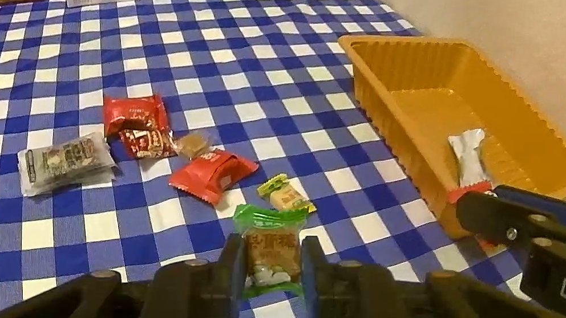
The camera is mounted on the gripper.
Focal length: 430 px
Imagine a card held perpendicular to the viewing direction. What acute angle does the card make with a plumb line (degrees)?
45 degrees.

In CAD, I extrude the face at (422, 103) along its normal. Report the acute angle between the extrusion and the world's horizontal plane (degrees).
88 degrees.

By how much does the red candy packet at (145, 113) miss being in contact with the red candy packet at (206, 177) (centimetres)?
5.6 cm.

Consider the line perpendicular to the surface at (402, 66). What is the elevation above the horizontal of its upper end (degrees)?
15 degrees.

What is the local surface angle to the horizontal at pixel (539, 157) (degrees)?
78 degrees.

